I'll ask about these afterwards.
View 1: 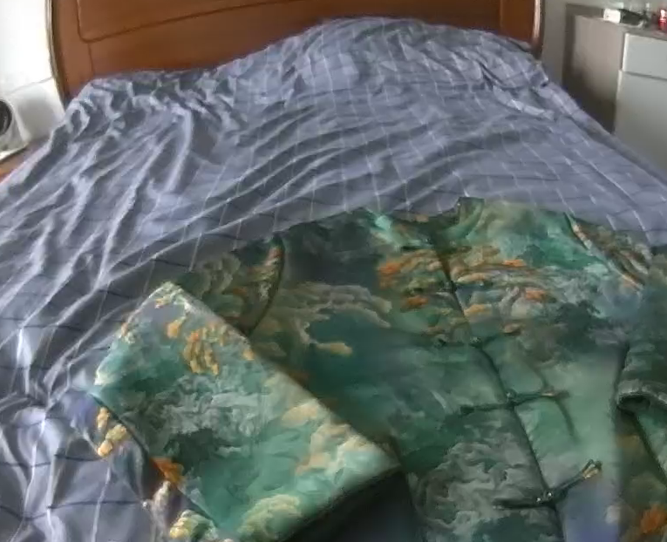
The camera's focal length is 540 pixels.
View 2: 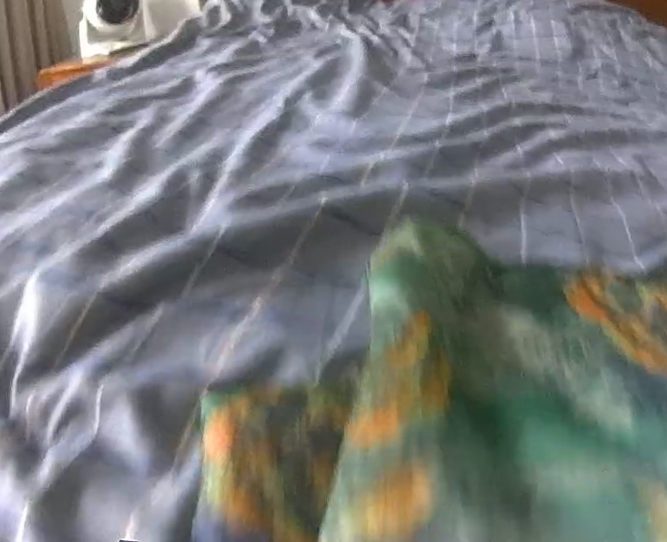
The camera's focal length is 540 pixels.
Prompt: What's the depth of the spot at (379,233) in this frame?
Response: 14.4 inches.

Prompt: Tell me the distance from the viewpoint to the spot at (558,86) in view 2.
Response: 41.5 inches.

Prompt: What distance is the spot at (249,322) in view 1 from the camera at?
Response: 21.2 inches.

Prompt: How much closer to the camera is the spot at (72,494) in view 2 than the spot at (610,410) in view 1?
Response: 6.5 inches.

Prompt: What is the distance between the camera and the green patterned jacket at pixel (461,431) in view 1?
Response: 15.3 inches.

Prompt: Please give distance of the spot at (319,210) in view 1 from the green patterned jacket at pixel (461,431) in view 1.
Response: 19.2 inches.

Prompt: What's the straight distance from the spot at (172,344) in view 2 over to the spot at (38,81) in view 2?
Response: 75.0 inches.

